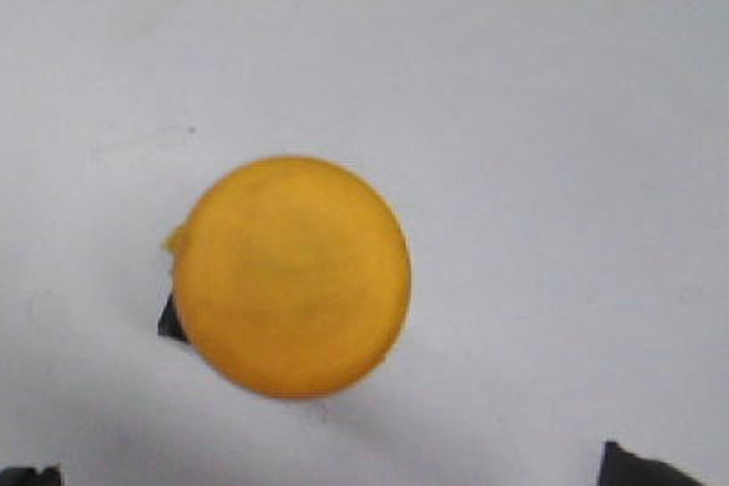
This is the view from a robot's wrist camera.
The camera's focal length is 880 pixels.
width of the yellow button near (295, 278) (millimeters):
38
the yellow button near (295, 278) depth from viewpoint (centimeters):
14.0
